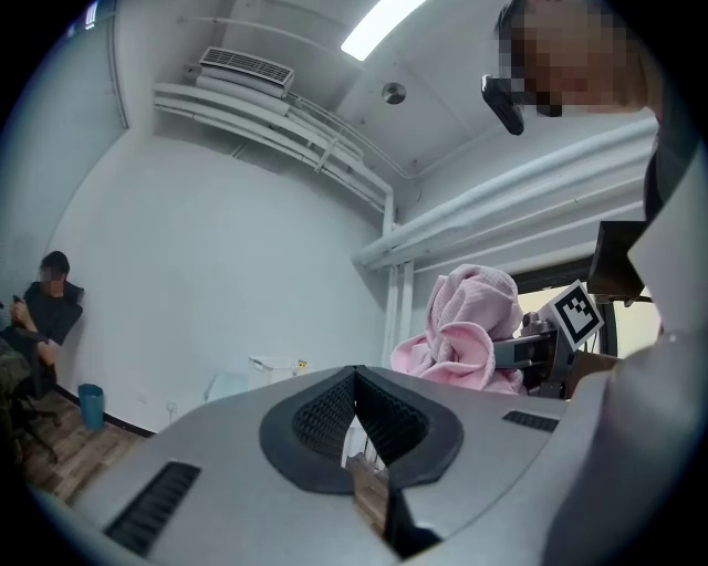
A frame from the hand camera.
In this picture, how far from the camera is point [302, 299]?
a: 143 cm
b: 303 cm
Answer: a
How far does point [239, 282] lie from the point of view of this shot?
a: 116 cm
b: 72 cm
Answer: a
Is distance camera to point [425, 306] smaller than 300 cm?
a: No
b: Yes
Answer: b
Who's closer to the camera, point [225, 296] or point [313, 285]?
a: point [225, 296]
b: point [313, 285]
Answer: a
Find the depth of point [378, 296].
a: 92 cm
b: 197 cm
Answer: b
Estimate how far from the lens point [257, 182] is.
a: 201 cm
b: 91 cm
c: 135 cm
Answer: c
